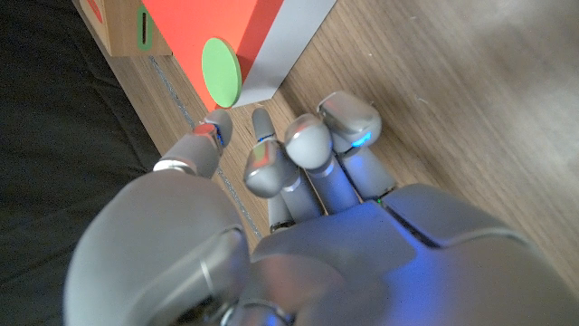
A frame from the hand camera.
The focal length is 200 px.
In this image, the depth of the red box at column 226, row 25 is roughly 0.139 m.
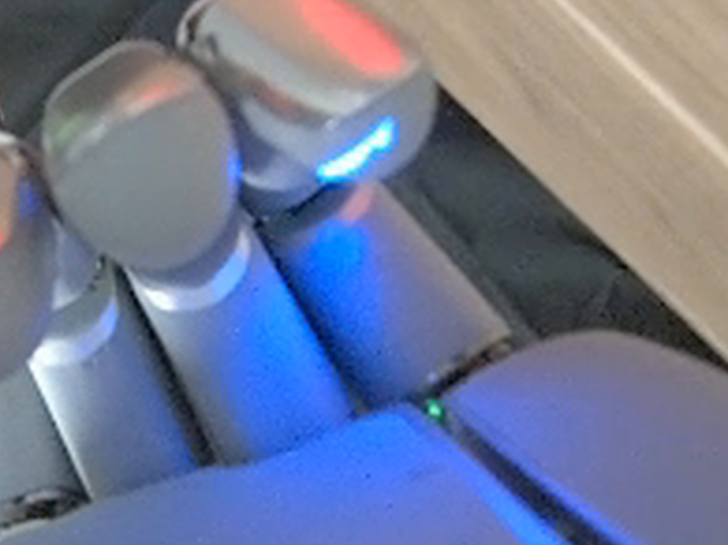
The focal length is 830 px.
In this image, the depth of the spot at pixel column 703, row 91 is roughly 0.453 m.
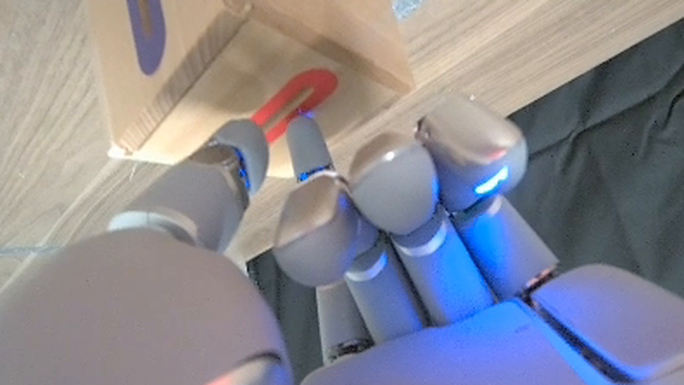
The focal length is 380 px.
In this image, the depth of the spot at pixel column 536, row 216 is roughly 0.466 m.
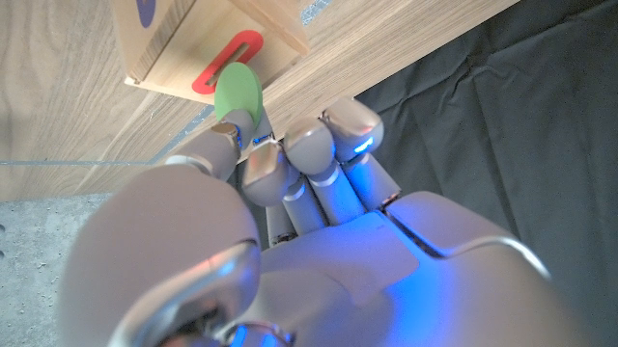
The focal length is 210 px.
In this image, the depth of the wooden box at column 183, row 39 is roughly 0.115 m.
